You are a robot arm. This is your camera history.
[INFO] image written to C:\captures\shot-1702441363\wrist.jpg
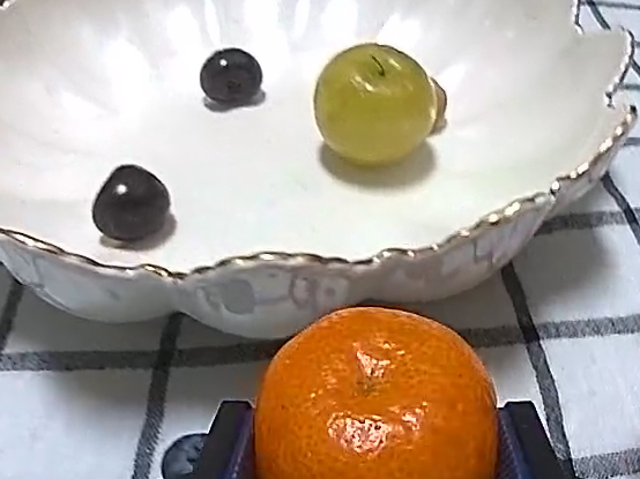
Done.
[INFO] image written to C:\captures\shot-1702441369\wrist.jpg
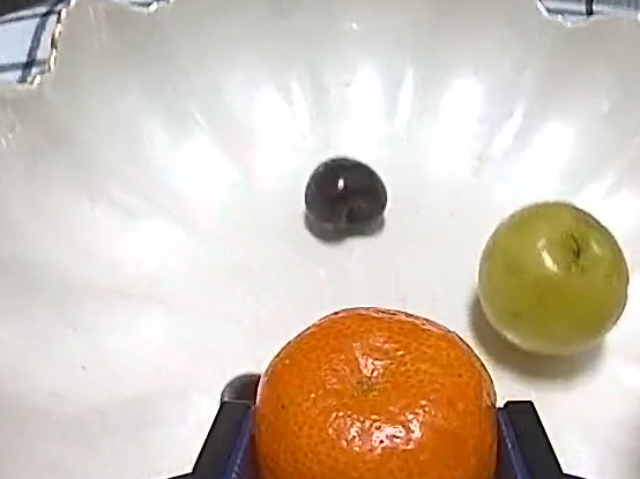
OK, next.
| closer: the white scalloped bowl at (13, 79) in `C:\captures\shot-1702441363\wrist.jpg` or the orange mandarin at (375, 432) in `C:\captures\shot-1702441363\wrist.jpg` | The orange mandarin |
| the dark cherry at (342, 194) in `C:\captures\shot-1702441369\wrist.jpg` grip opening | 0.029 m |
